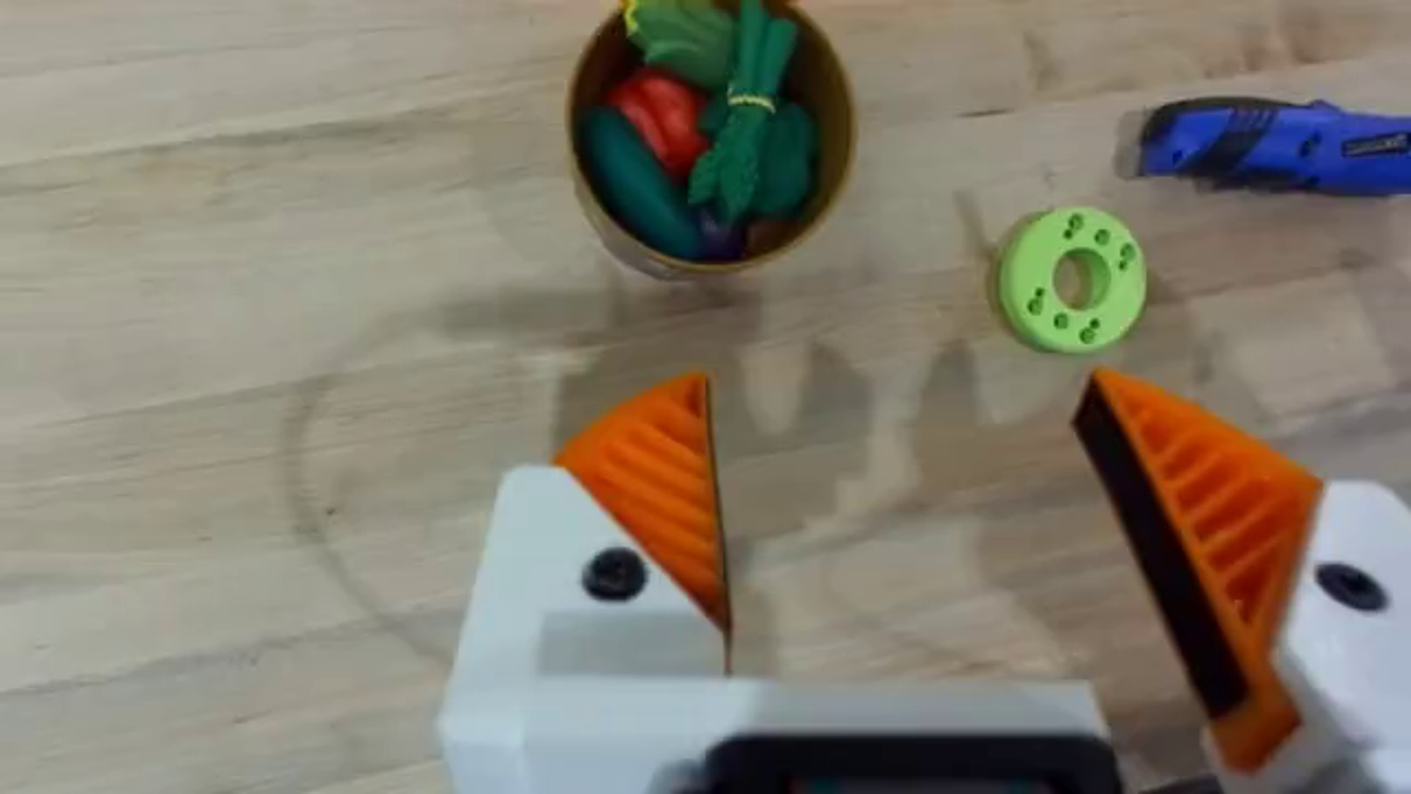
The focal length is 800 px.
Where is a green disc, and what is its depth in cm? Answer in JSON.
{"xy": [1074, 232], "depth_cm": 47.3}
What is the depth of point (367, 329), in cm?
44.0
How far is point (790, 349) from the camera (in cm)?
47.2
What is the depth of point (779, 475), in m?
0.471
